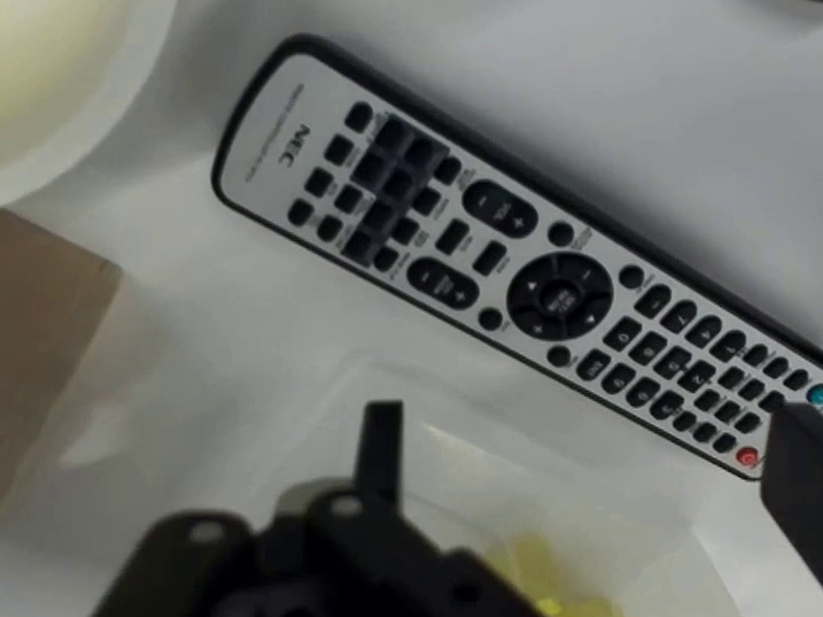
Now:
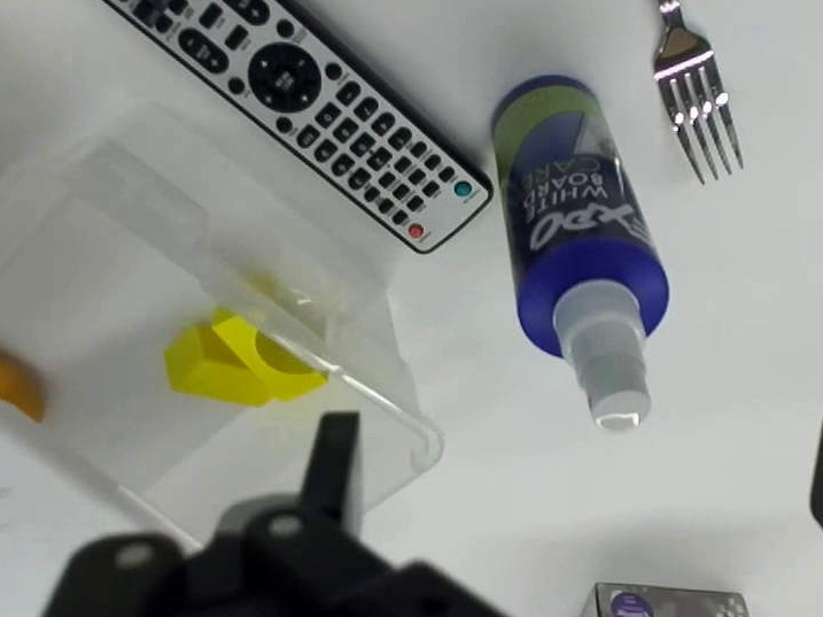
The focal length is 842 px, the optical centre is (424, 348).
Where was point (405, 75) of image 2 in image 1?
[730, 260]
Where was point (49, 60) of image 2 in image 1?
[239, 336]
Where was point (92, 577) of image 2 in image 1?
on the gripper
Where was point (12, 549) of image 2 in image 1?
out of view
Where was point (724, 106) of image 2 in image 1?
out of view
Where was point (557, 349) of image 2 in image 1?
out of view
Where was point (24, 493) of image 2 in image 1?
out of view
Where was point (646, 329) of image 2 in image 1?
out of view
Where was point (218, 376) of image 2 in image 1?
out of view
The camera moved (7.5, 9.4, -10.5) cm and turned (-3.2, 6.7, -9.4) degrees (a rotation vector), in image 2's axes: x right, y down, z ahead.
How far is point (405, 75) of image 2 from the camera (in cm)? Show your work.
In image 1: (730, 260)
Lens distortion: small
Corrected for the turn = (730, 260) rotated by (3.2, -6.7, 9.4) degrees = (638, 258)
Parallax in x = 638 − 405 = 233 px
Pixels from centre = 638 − 424 = 214 px
Depth = (focal length × move right − pixels from centre × move ahead) / parallax = (842 × 7.5 − 214 × (-10.5)) / 233 = (6315 − (-2247)) / 233 = 8562 / 233 = 36.7 cm
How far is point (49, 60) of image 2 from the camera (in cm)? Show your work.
In image 1: (239, 336)
Lens distortion: small
Corrected for the turn = (239, 336) rotated by (3.2, -6.7, 9.4) degrees = (141, 248)
Parallax in y = 248 − 60 = 188 px
Pixels from centre = 248 − 348 = -100 px
Depth = (focal length × move down − pixels from centre × move ahead) / parallax = (842 × 9.4 − (-100) × (-10.5)) / 188 = (7914.8 − 1050) / 188 = 6864.8 / 188 = 36.5 cm
